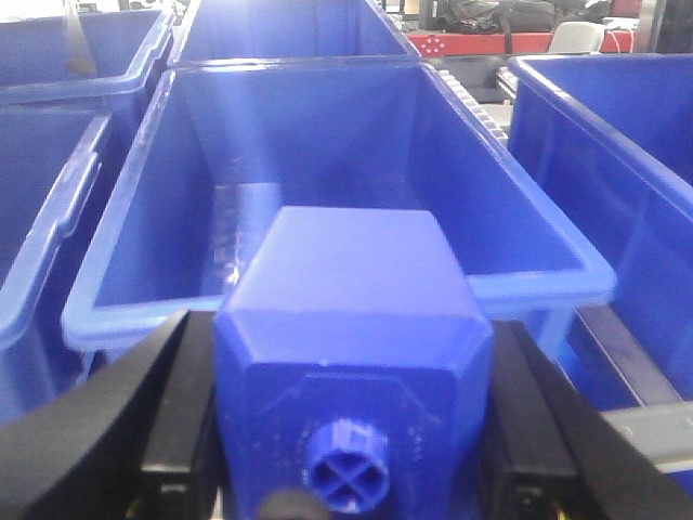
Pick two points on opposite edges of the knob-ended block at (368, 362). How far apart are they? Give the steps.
Actual size ≈ 4.1 cm
Edges: (216, 362), (489, 362)
Size in the image = 489 - 216 = 273 px
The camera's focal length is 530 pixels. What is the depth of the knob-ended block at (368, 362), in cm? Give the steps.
Depth = focal length × actual size / size in the image = 530 × 4.1 / 273 = 8.0 cm
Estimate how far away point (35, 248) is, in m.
0.356
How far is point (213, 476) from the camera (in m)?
0.084
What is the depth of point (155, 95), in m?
0.592
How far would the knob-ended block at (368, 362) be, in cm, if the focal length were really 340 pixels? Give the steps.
Depth = focal length × actual size / size in the image = 340 × 4.1 / 273 = 5.1 cm
